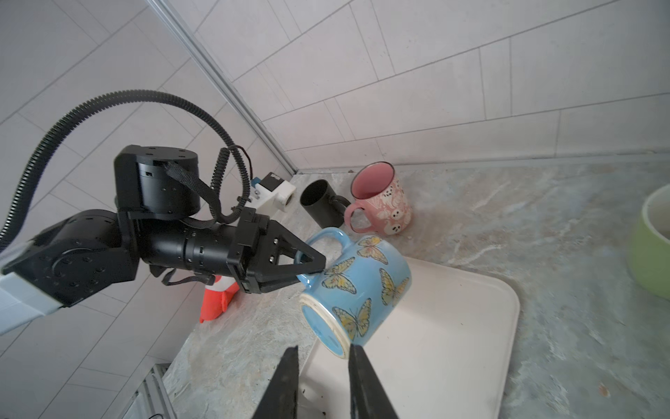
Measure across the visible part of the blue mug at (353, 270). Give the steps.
Real span ≈ 12.5 cm
Edges: (309, 325), (379, 238)
Span in the image = sqrt((379 - 309)^2 + (325 - 238)^2) = 112 px
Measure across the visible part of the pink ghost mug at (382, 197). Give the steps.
Real span ≈ 10.5 cm
Edges: (352, 195), (407, 200)
Span in the image = sqrt((407 - 352)^2 + (200 - 195)^2) = 55 px
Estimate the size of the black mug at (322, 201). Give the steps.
Real span ≈ 12.3 cm
Edges: (307, 186), (343, 222)
Span in the image = sqrt((343 - 307)^2 + (222 - 186)^2) = 51 px
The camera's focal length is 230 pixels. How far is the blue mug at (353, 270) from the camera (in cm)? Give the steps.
Depth = focal length * real span / span in the image = 230 * 12.5 / 112 = 25.7 cm
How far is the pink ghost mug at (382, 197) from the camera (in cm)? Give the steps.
Depth = focal length * real span / span in the image = 230 * 10.5 / 55 = 43.9 cm
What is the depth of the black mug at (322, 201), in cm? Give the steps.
Depth = focal length * real span / span in the image = 230 * 12.3 / 51 = 55.5 cm
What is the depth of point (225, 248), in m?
0.265
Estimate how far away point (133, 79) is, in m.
0.600
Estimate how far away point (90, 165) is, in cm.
56.5
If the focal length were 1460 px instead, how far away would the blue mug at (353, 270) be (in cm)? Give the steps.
Depth = focal length * real span / span in the image = 1460 * 12.5 / 112 = 162.9 cm
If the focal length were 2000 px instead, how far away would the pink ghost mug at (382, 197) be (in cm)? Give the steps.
Depth = focal length * real span / span in the image = 2000 * 10.5 / 55 = 381.8 cm
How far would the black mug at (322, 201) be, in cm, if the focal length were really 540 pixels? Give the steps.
Depth = focal length * real span / span in the image = 540 * 12.3 / 51 = 130.2 cm
